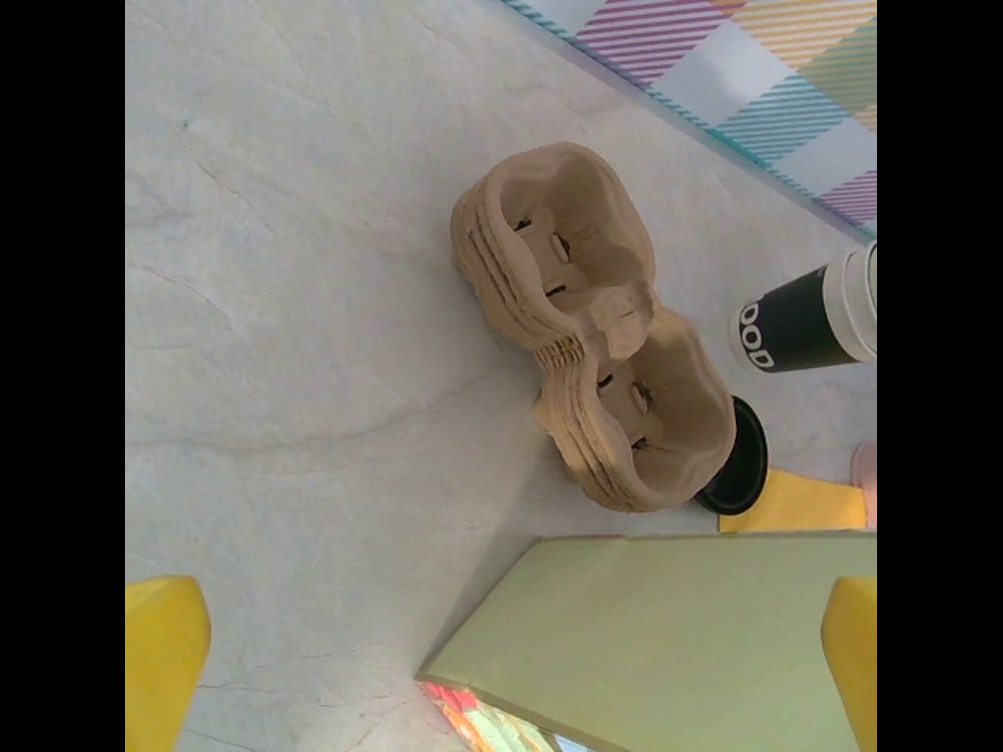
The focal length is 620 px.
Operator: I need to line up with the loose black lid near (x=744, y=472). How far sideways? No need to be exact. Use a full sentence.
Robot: The side offset from the fingertips to the loose black lid near (x=744, y=472) works out to 18 centimetres to the right.
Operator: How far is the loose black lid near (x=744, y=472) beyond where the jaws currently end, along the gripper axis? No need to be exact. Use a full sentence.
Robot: Measured along the approach axis, the fingertips are short of the loose black lid near (x=744, y=472) by 32 centimetres.
